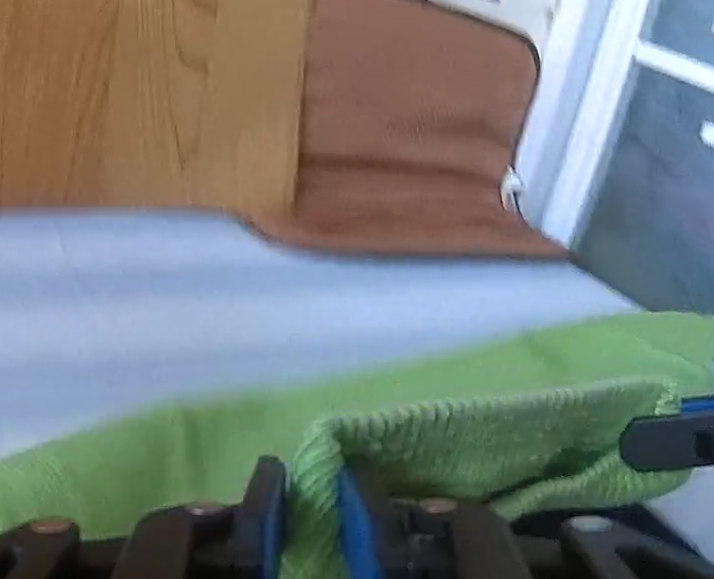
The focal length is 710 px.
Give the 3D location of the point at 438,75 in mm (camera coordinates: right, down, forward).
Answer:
(87, -227, 718)

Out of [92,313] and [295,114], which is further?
[295,114]

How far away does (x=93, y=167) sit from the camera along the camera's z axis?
555 millimetres

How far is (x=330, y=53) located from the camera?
24.81 inches

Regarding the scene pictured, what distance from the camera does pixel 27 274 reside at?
451 mm

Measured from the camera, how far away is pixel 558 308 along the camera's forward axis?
0.61m

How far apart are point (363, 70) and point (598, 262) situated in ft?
1.21

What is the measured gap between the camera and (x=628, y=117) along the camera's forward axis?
2.476 ft

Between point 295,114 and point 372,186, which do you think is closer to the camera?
point 295,114

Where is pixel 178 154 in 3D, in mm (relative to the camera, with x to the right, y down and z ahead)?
(-155, -119, 593)

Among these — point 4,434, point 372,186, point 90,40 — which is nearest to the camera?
point 4,434

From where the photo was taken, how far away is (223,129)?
1.985ft

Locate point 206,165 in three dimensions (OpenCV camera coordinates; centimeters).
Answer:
(-13.3, -11.1, 61.0)

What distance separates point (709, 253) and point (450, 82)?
332mm

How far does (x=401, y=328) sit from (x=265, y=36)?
288 millimetres

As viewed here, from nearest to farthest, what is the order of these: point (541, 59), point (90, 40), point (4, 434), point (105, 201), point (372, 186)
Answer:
point (4, 434), point (90, 40), point (105, 201), point (372, 186), point (541, 59)

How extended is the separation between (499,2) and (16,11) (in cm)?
51.3

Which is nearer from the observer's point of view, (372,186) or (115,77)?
(115,77)

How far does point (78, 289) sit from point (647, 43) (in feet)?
2.13

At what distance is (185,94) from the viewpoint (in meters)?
0.57

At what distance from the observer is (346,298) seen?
525 mm

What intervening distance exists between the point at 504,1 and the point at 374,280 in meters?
0.40

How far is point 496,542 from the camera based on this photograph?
0.09 m
